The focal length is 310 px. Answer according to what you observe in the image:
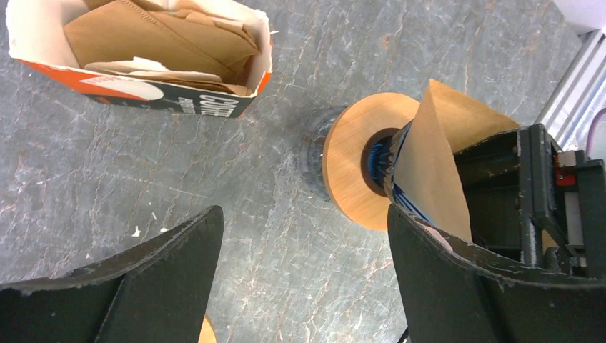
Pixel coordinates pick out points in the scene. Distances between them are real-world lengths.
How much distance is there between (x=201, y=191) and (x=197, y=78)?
143 mm

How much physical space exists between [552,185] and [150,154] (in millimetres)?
315

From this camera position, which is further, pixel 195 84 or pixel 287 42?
pixel 287 42

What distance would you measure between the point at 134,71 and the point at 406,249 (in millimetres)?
213

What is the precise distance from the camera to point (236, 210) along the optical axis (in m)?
0.33

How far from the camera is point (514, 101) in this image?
454 mm

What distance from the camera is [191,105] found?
0.25m

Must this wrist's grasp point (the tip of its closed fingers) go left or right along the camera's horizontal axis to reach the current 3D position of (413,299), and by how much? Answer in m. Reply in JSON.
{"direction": "right", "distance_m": 0.040}

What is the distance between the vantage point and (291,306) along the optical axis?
361mm

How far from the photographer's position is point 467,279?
7.3cm

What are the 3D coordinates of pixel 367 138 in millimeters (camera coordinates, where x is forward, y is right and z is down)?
(258, 50, -29)

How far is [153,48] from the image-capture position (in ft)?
0.80

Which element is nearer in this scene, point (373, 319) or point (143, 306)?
point (143, 306)

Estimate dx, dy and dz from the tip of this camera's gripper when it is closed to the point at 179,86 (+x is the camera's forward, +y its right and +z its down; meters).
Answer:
(0.042, -0.078, -0.072)

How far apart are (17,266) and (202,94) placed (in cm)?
24.3

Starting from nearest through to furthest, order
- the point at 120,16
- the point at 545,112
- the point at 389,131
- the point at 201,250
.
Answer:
the point at 201,250
the point at 120,16
the point at 389,131
the point at 545,112

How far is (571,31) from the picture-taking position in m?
0.49

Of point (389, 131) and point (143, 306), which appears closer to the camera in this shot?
point (143, 306)

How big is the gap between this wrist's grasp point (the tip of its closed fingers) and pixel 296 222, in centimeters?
21.1

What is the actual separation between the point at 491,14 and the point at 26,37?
511 millimetres

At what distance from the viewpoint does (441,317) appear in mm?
88

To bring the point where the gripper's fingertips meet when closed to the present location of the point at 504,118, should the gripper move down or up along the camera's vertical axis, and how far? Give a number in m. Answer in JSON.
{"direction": "up", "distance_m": 0.048}

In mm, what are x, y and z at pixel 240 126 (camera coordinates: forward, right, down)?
(329, -72, -49)

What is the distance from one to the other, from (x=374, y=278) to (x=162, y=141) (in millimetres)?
298

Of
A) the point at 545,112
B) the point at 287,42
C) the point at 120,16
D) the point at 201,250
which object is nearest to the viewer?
the point at 201,250

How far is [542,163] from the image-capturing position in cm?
14.2

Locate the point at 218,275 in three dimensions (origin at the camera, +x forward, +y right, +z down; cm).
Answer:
(33.2, -9.7, 11.1)
